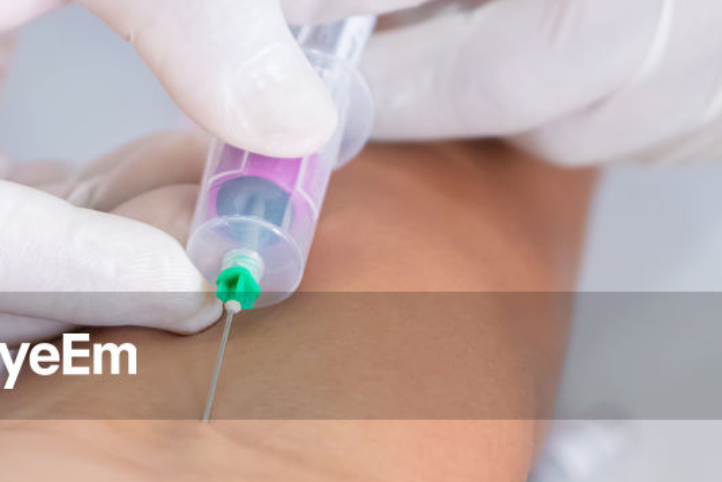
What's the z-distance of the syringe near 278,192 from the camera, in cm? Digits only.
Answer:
34.3
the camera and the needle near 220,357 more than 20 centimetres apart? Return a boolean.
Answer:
true
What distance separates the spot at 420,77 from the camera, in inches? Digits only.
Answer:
15.6
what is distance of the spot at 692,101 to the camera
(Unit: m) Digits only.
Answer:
0.406
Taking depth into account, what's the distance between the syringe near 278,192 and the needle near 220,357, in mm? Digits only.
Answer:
32
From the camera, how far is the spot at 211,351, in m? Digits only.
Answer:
0.346
